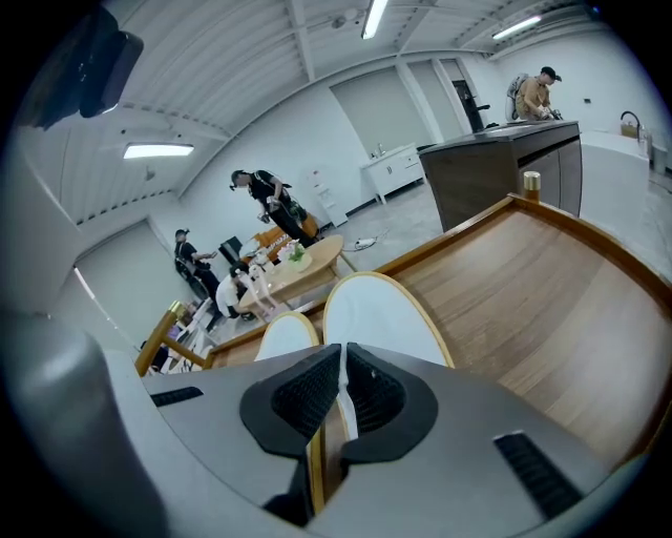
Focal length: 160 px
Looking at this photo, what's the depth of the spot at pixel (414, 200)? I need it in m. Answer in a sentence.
In camera coordinates, the spot at pixel (414, 200) has a depth of 2.22 metres.
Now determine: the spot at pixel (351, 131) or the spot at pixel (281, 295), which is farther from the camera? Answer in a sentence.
From the camera's viewpoint, the farther of the spot at pixel (351, 131) and the spot at pixel (281, 295) is the spot at pixel (351, 131).
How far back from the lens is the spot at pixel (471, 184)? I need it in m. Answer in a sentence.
The spot at pixel (471, 184) sits 0.43 metres from the camera.
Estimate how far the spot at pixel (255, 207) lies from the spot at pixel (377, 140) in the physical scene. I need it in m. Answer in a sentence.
In the real scene, the spot at pixel (377, 140) and the spot at pixel (255, 207) are separated by 2.82 metres, point to point.
